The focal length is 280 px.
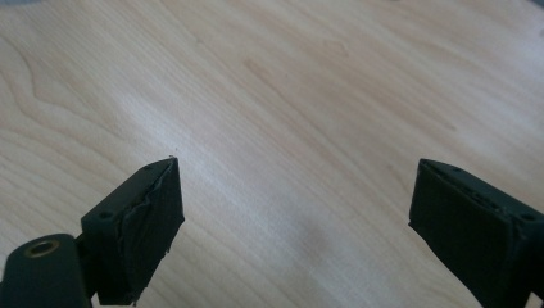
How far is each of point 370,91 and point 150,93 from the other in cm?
14.8

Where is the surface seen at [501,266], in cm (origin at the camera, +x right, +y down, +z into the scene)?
(5.2, 2.6, 6.3)

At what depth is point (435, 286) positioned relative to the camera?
0.155m

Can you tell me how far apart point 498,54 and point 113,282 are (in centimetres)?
30.4

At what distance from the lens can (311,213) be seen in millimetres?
160

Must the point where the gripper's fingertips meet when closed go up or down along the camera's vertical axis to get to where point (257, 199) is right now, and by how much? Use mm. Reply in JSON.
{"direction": "down", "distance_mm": 19}

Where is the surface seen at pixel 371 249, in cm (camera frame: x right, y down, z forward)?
(5.7, 5.4, 15.8)

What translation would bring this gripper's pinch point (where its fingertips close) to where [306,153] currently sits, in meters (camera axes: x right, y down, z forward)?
(0.013, -0.007, 0.061)

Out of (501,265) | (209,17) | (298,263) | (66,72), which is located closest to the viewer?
(501,265)

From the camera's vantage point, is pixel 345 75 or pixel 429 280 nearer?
pixel 429 280

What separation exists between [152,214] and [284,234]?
94mm

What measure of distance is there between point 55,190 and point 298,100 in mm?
148

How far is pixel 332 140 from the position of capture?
179mm

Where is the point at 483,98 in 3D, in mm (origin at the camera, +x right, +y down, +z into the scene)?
(162, -42, 212)

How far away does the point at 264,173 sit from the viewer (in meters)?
0.165

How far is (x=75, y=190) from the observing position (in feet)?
0.479

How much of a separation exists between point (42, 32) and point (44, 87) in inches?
1.67

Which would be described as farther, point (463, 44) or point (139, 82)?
point (463, 44)

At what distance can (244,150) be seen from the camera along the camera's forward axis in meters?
0.168

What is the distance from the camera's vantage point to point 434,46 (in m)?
0.225

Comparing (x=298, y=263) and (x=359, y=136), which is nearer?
(x=298, y=263)

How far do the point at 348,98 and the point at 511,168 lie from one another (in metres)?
0.122

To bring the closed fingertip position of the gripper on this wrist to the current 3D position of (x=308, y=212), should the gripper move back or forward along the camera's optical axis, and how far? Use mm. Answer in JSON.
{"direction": "forward", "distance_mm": 48}

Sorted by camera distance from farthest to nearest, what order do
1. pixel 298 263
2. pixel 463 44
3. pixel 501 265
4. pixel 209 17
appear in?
pixel 463 44 > pixel 209 17 > pixel 298 263 > pixel 501 265

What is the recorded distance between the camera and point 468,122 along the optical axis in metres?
0.201

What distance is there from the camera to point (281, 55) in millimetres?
199

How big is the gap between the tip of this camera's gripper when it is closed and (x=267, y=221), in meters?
0.054
